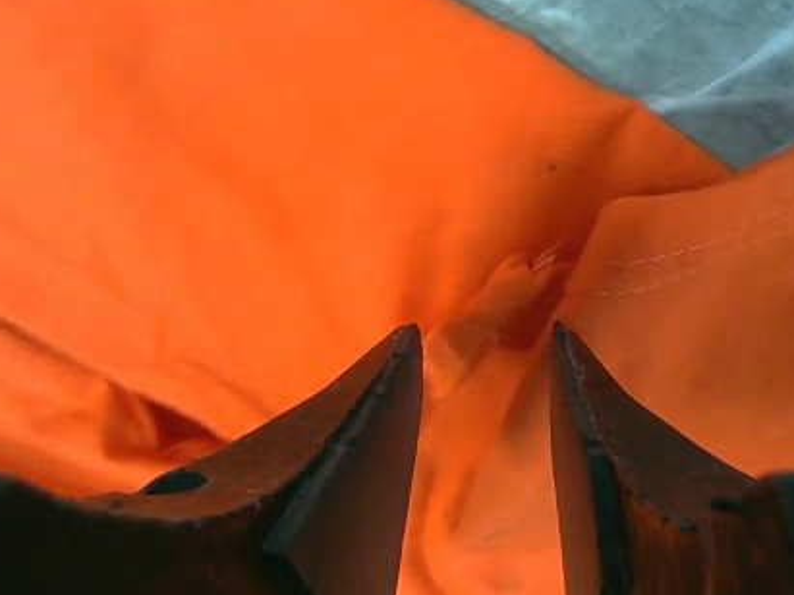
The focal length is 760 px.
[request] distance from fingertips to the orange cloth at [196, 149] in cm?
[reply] 6.9 centimetres
